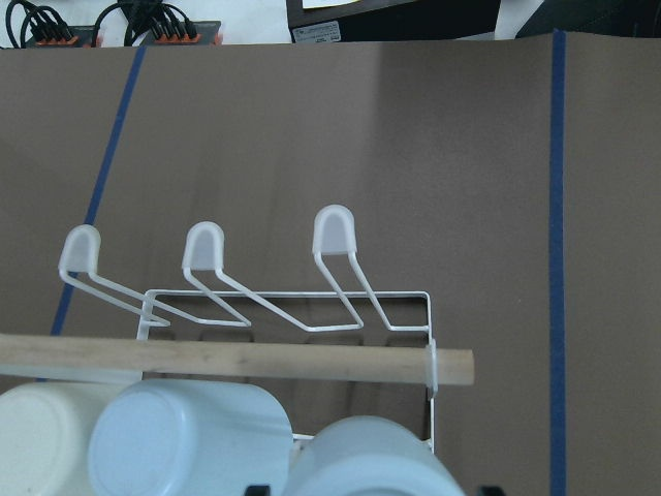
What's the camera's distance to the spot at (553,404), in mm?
326 millimetres.
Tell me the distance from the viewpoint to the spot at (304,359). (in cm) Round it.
19 centimetres.
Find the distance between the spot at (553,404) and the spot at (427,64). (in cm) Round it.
29 centimetres.
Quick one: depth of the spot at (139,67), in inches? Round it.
19 inches.
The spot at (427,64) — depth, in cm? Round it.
42 centimetres.
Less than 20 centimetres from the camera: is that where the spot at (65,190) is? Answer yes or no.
No.
